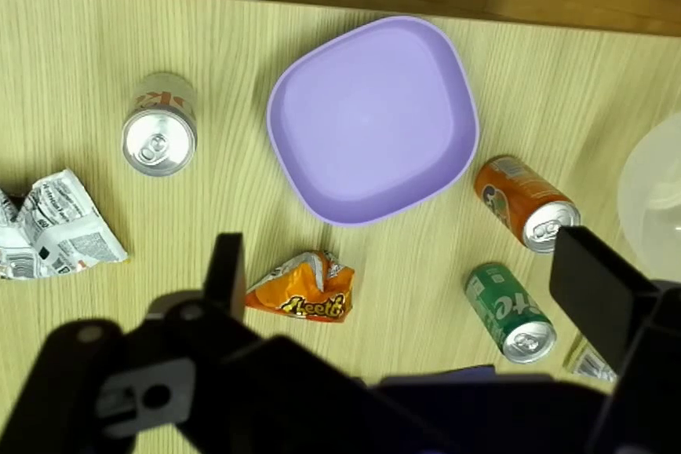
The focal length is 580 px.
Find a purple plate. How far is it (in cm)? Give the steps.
Position in the image: (373, 119)
Opposite edges: (281, 165), (466, 79)
Apparent size = √((466 − 281)² + (165 − 79)²) = 204 px
Actual size ≈ 18.5 cm
Depth = focal length × actual size ÷ apparent size = 580 × 18.5 ÷ 204 = 52.6 cm
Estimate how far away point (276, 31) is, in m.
0.50
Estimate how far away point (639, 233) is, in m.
0.62
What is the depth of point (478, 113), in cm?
55.7
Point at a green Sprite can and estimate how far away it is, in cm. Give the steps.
Position in the image: (508, 312)
Opposite edges: (476, 266), (540, 357)
Apparent size = √((540 − 476)² + (357 − 266)²) = 111 px
Actual size ≈ 11.2 cm
Depth = focal length × actual size ÷ apparent size = 580 × 11.2 ÷ 111 = 58.5 cm
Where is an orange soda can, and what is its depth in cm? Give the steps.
Position in the image: (518, 195)
Opposite edges: (503, 222), (545, 180)
Apparent size = √((545 − 503)² + (222 − 180)²) = 59 px
Actual size ≈ 5.2 cm
Depth = focal length × actual size ÷ apparent size = 580 × 5.2 ÷ 59 = 51.1 cm
